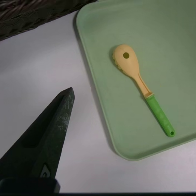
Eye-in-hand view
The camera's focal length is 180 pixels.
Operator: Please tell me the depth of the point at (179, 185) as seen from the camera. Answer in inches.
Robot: Approximately 10.5 in.
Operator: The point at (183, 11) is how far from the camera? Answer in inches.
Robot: Approximately 11.9 in.
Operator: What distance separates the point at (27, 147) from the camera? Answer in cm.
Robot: Approximately 8.1 cm.
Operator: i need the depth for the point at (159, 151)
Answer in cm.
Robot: Approximately 26.4 cm.
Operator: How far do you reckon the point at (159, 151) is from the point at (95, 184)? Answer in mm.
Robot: Approximately 113 mm.
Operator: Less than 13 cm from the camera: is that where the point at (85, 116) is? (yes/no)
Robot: No.
